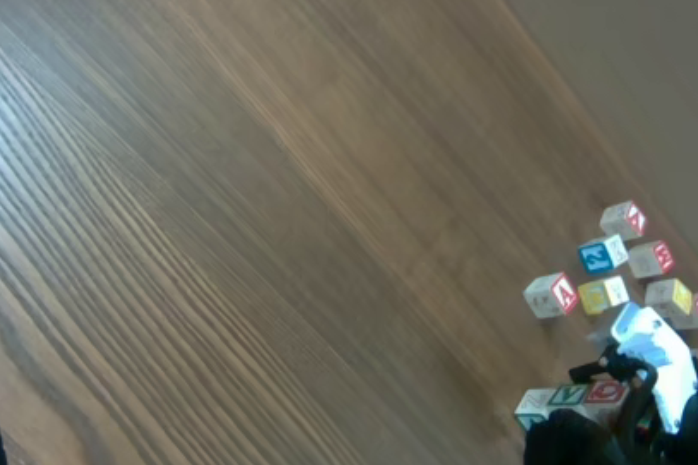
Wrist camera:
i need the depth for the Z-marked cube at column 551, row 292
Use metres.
Approx. 0.501 metres

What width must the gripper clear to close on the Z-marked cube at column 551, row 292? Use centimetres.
Approx. 4.1 centimetres

